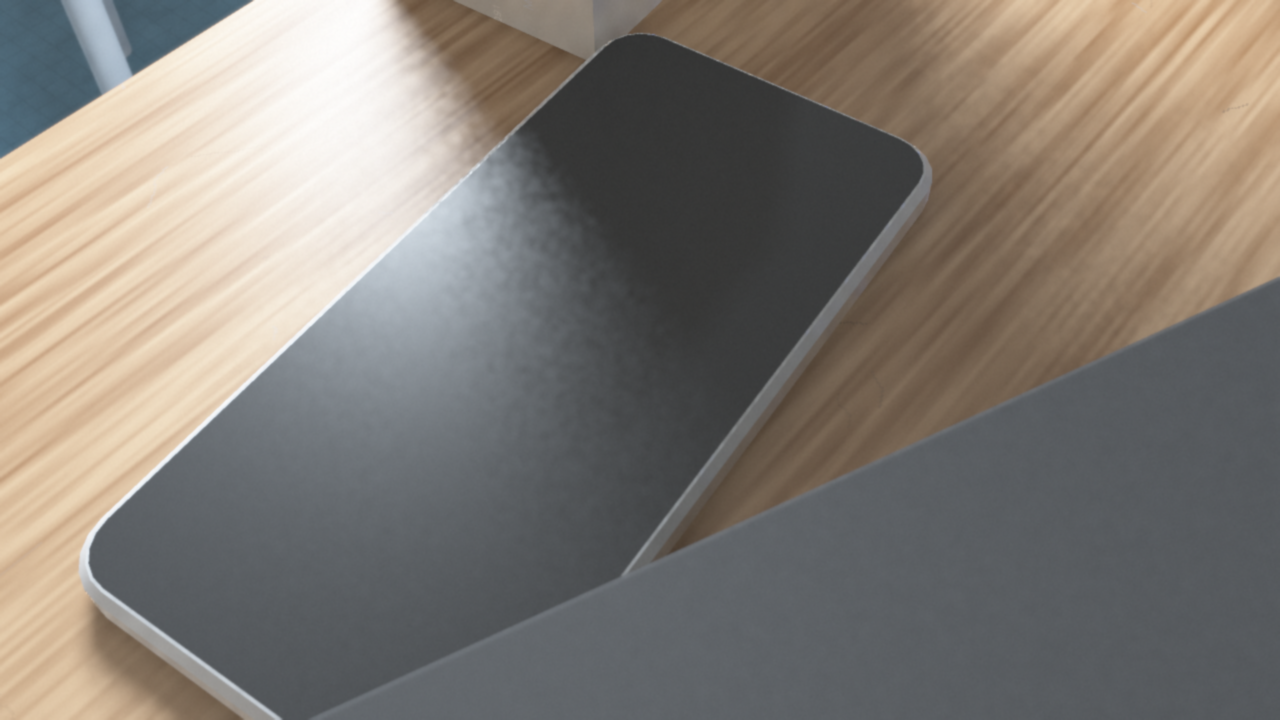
how far away is the phone seen at (511, 386) from the camera in this shot
Report lengths in cm. Just the number.
=> 21.9
How far is the surface at (717, 641) from the phone seen at (511, 386)? Report lengths in cm. Just the number.
=> 10.5
Depth of the surface at (1095, 20) from the viewer? Report lengths in cm. Just the number.
=> 28.9
Could you work out the distance between the surface at (710, 352) and the surface at (875, 187)? Report lengths in cm. Just the number.
=> 5.1
I'd like to know how much farther the surface at (710, 352) is than the surface at (717, 641) from where the camera is. Report lengths in cm. Just the number.
=> 10.2
The surface at (540, 693) is how far from the camera? Report lengths in cm. Just the number.
=> 11.8
need distance the surface at (1095, 20) to the surface at (540, 693)
Report lengths in cm. Just the number.
=> 23.0
